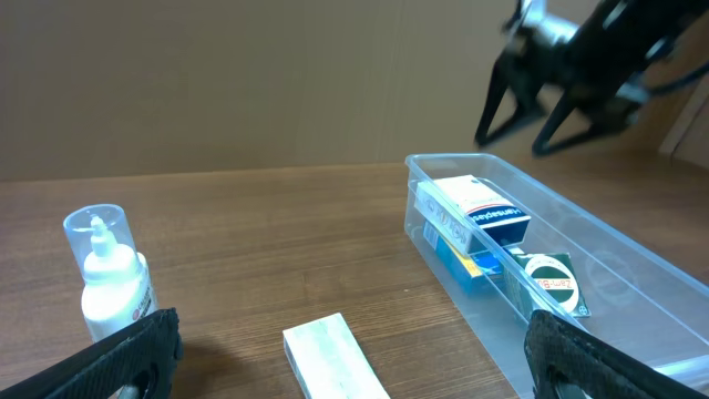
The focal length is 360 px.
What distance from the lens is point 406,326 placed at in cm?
33.1

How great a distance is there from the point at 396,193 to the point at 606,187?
1.352 ft

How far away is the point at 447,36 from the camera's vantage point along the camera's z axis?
1.911 ft

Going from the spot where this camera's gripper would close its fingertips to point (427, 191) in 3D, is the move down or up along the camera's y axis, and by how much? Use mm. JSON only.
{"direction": "up", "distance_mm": 44}

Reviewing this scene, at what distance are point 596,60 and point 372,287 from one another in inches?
10.90

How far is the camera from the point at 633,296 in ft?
0.984

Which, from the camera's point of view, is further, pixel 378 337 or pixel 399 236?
pixel 399 236

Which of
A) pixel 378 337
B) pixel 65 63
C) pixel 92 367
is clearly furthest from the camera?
pixel 65 63

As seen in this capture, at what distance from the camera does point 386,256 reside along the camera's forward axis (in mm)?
422

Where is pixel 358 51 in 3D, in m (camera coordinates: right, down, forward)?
(0.004, -0.230, 0.553)

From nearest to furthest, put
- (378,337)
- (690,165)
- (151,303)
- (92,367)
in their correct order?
(92,367), (151,303), (378,337), (690,165)

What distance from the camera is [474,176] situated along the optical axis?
0.468 m

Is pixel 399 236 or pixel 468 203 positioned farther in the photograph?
pixel 399 236

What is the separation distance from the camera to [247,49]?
505mm

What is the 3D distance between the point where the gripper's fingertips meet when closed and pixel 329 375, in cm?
18.3

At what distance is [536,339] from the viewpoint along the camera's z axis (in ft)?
0.295

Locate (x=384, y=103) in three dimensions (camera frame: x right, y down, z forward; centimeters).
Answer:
(5.0, -16.4, 61.0)

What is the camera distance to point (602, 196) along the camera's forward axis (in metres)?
0.623

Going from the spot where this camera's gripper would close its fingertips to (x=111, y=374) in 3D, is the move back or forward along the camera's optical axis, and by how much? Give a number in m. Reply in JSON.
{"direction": "back", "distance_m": 0.026}

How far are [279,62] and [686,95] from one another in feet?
3.001

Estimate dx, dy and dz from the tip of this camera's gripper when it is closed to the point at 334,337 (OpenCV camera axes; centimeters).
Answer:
(-1.6, 7.4, 18.9)

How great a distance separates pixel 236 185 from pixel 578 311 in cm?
46.0

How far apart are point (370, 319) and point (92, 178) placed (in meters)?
0.469

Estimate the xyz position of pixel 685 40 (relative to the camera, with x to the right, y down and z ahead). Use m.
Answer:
(0.672, -0.327, 0.727)

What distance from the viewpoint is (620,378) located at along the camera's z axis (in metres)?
0.062

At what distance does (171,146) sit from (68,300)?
0.908ft

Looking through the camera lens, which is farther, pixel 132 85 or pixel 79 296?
pixel 132 85
